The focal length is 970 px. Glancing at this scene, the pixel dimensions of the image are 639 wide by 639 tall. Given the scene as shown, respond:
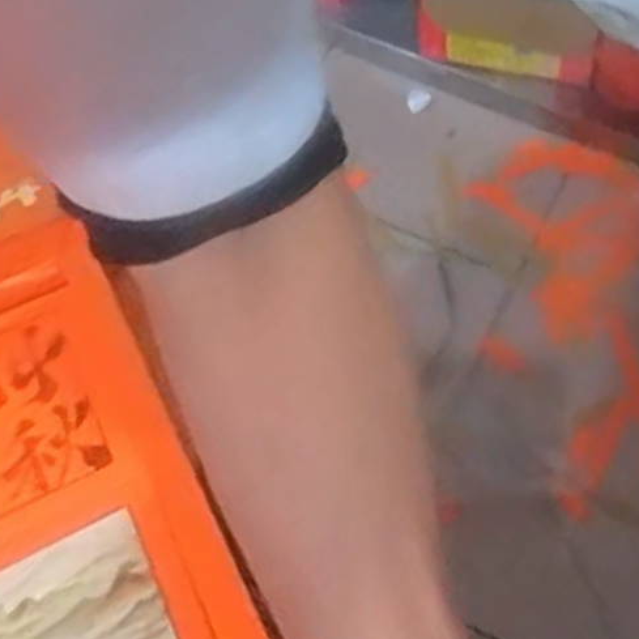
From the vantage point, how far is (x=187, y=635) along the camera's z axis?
0.430m

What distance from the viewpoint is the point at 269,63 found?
22.8 centimetres

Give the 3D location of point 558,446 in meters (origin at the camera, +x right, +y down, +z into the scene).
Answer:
(0.280, 0.147, 1.135)

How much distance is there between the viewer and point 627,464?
3.712 ft

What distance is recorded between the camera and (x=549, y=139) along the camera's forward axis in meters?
1.339

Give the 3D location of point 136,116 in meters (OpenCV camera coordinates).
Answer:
(-0.039, -0.044, 0.215)

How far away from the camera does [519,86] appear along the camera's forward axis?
134.3cm

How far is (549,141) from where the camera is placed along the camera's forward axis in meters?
1.338

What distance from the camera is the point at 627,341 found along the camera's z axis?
46.25 inches

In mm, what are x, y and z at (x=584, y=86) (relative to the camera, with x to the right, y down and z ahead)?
(374, -329, 1307)

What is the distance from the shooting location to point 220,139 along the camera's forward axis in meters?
0.235

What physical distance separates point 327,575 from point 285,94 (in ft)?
0.435

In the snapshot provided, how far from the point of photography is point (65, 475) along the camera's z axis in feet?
1.544
